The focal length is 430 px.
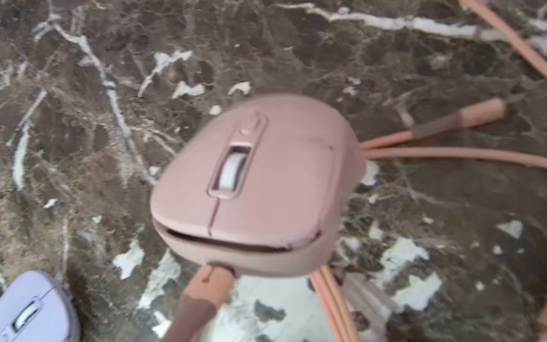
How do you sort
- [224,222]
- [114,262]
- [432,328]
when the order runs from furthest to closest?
[114,262] → [432,328] → [224,222]

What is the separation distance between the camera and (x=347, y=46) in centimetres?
23.0

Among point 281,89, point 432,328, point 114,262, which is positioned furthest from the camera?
point 114,262

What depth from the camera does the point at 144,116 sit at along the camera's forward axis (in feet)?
0.868

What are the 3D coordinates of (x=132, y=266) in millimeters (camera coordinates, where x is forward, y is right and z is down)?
(254, -85, 54)

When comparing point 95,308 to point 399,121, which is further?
point 95,308

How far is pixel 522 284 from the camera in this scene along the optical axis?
0.199 m

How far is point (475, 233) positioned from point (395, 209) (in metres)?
0.028

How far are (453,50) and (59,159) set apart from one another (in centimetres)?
24.0

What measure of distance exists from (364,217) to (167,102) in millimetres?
125

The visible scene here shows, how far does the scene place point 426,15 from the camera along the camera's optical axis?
22.1cm

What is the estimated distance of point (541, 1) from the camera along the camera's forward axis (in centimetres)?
20.9

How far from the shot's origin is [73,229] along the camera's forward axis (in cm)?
27.2

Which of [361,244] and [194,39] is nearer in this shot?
[361,244]

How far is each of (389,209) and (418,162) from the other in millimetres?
23

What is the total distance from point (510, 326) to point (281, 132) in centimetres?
11.4

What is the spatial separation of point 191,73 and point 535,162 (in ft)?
0.530

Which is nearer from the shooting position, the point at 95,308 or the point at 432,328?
the point at 432,328

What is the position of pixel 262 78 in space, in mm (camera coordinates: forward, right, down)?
(243, -7, -48)

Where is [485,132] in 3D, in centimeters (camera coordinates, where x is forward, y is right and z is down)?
(20.9, 8.1, -1.7)

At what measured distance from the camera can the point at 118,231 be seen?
0.260 metres

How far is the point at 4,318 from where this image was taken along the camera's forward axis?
24.2 cm

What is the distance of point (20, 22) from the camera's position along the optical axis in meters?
0.321
